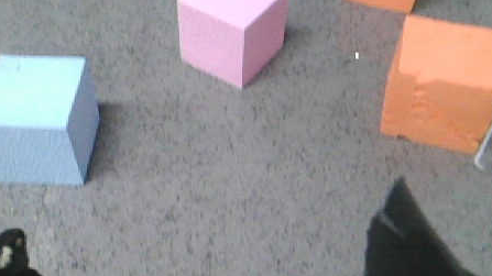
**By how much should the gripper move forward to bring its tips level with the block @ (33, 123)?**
20.2 centimetres more.

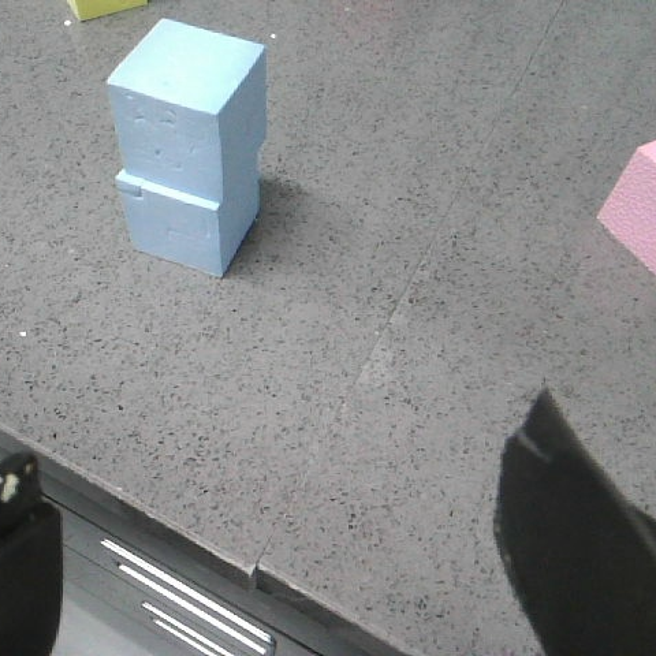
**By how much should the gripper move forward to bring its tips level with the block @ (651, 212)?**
29.1 centimetres more.

